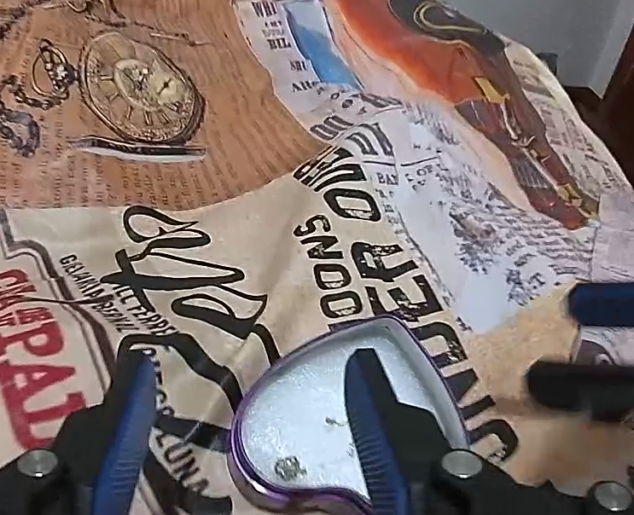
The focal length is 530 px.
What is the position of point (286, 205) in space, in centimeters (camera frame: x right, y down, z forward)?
(-2.2, -3.9, 38.3)

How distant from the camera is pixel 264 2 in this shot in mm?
649

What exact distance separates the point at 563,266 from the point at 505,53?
430 millimetres

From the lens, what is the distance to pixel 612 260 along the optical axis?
1.136 ft

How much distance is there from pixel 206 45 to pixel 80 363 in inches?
17.25

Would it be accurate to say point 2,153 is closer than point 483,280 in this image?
No

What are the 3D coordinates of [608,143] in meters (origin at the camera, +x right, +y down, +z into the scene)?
(1.208, -0.442, 1.871)

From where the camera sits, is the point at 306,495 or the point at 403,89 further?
the point at 403,89

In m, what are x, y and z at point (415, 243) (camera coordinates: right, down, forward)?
(0.063, -0.009, 0.333)

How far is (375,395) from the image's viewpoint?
0.103 m

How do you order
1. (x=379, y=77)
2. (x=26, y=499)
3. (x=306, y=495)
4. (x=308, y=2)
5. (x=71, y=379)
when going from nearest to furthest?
1. (x=26, y=499)
2. (x=306, y=495)
3. (x=71, y=379)
4. (x=379, y=77)
5. (x=308, y=2)

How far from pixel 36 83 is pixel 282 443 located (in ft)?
1.153

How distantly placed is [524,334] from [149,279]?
0.223 meters

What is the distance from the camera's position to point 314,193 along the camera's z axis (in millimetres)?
345

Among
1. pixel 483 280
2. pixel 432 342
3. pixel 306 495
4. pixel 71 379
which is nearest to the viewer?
pixel 306 495

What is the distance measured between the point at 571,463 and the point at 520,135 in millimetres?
428

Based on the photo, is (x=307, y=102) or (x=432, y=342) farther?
(x=307, y=102)

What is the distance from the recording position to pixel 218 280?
12.28 inches

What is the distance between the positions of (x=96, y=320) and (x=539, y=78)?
609mm

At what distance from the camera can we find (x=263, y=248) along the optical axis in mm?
341

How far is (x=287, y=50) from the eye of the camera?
1.986ft

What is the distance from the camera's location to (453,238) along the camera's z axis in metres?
0.338

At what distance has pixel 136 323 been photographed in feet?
0.852
